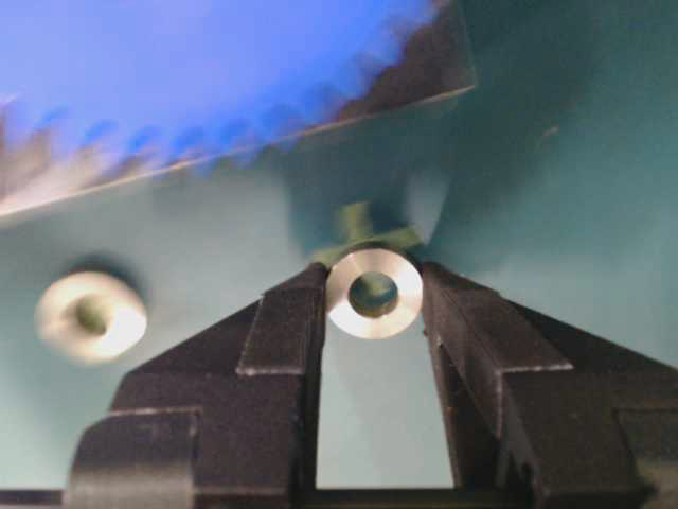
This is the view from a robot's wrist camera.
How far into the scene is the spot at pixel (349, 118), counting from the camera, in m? 0.139
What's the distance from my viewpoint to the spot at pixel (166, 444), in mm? 78
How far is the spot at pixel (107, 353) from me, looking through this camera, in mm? 187
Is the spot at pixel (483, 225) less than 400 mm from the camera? yes
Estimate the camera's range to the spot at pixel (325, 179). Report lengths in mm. 167
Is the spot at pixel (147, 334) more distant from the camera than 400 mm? no
